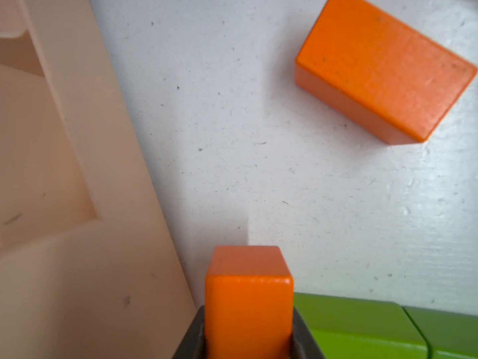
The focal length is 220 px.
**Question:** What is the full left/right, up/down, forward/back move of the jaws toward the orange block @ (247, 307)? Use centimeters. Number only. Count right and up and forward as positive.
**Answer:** (0.1, 2.3, -1.3)

